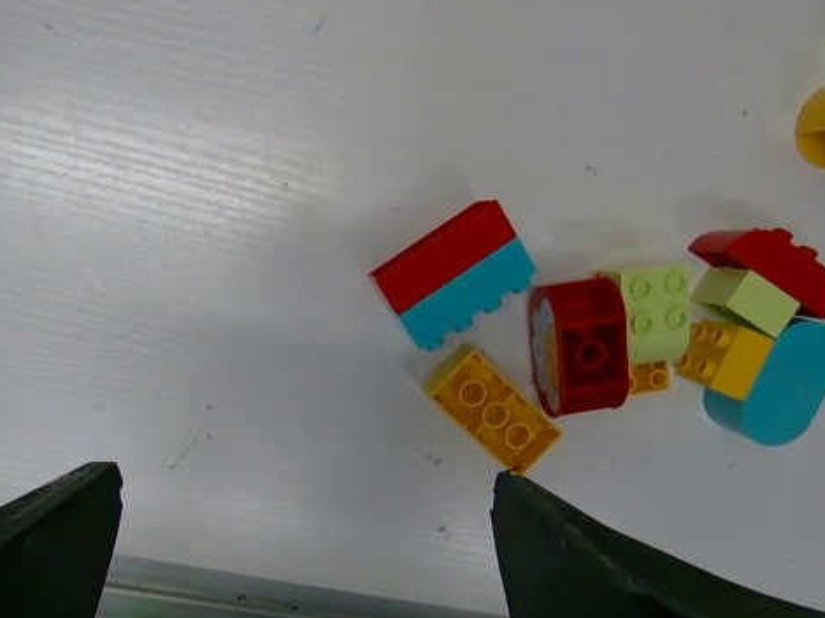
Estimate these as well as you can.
<question>Which direction, left or right, is a sideways-moving arm going if it passes over the lime green studded brick at (655, 290) before the blue brick at (448, 311)?
[1] right
[2] left</question>
<answer>2</answer>
<question>After rotating the photo 90 degrees clockwise, is the lime green studded brick at (655, 290) higher or lower than the blue brick at (448, 311)?
[1] higher
[2] lower</question>
<answer>2</answer>
<question>Sweeping upward from the bottom border of the picture, would the yellow brick at (467, 387) be reached before the lime green studded brick at (655, 290)?
[1] yes
[2] no</question>
<answer>1</answer>
